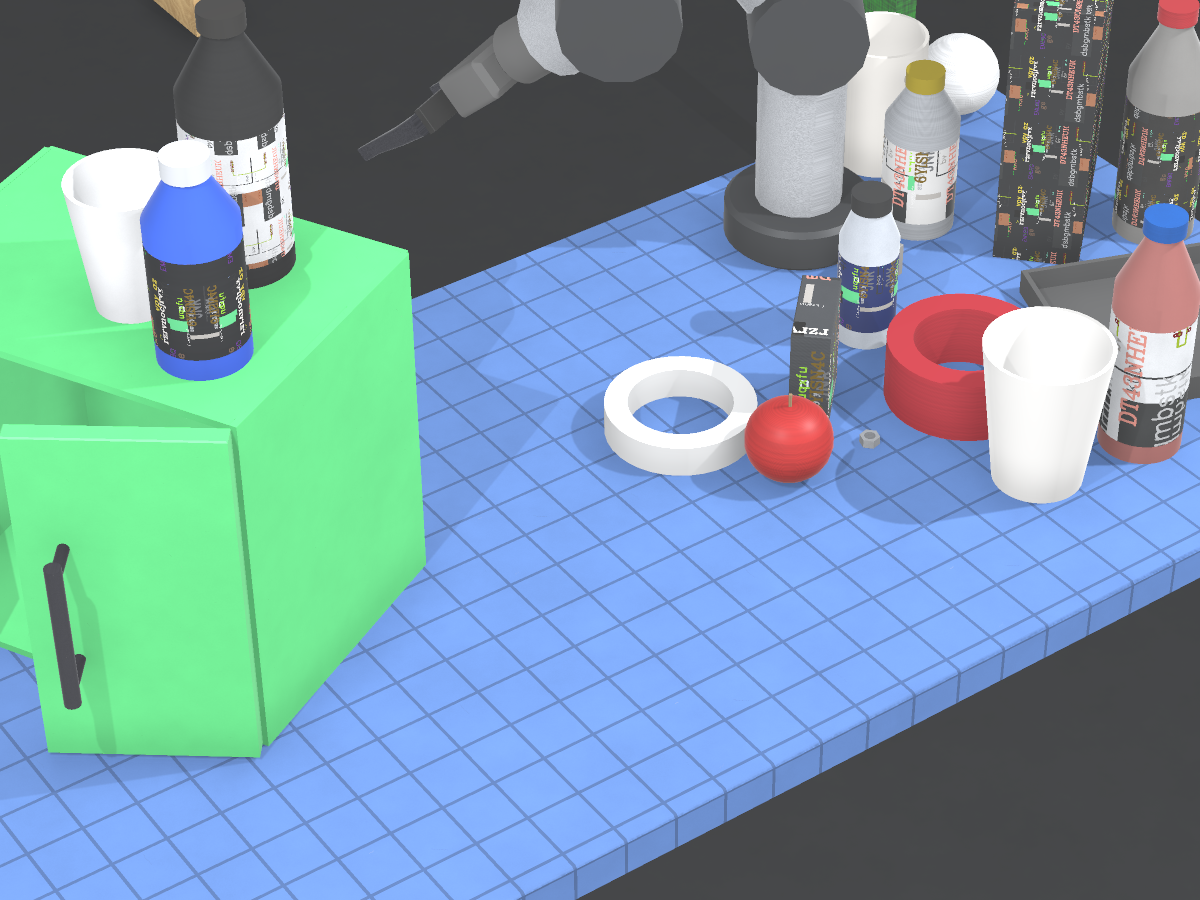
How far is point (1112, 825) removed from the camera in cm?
320.8

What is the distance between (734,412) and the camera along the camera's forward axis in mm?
2207

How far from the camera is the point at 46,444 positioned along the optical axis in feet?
5.955

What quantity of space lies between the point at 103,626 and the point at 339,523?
0.169 metres

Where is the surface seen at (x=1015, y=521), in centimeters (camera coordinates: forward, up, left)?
(214.7, -4.9, -28.7)

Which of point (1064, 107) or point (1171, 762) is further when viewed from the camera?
point (1171, 762)

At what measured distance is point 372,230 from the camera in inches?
160.72

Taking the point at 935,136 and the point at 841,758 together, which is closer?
the point at 841,758

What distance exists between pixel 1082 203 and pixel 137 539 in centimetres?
84.5

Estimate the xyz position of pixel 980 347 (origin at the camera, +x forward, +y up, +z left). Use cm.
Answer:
(228.1, 7.5, -27.9)

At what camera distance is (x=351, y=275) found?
194.1cm

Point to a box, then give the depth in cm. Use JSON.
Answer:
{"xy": [1051, 127], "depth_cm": 231.8}

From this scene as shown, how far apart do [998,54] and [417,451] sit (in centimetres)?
253.0

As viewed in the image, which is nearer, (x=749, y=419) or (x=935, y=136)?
(x=749, y=419)

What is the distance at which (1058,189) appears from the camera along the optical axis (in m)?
2.349

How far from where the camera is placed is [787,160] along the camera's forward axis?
235.3 cm

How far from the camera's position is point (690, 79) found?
4374 millimetres

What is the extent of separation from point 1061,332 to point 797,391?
189 mm
